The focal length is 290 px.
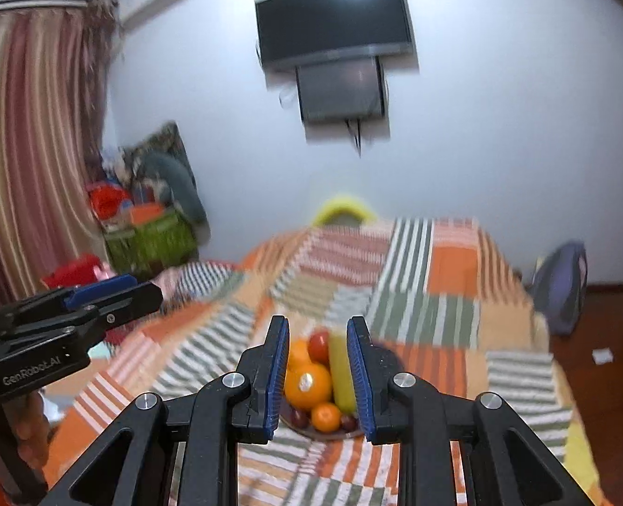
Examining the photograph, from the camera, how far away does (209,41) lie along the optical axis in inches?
49.35

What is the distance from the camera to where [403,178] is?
1314 millimetres

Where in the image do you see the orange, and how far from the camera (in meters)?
(308, 384), 0.331 meters

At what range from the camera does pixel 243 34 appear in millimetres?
1199

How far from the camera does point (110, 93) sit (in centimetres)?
156.3

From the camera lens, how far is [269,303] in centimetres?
54.9

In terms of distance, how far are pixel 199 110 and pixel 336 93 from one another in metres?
0.83

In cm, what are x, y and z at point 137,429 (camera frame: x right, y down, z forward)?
(-4.4, 4.4, 5.3)

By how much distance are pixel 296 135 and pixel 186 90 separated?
0.78 meters

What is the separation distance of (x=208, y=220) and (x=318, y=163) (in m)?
0.81

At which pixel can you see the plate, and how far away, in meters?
(322,436), 0.301 meters

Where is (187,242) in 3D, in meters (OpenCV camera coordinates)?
(-0.788, -0.068, 1.709)

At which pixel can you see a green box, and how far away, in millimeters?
[151,239], 1433 millimeters

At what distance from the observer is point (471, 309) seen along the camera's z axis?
19.12 inches

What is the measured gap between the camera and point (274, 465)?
266 mm

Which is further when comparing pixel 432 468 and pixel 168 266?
pixel 168 266

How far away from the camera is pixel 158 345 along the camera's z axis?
46.2 centimetres

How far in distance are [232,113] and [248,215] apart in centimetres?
60.1

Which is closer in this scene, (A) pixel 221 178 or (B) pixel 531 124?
(B) pixel 531 124

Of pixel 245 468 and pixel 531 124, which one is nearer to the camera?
pixel 245 468
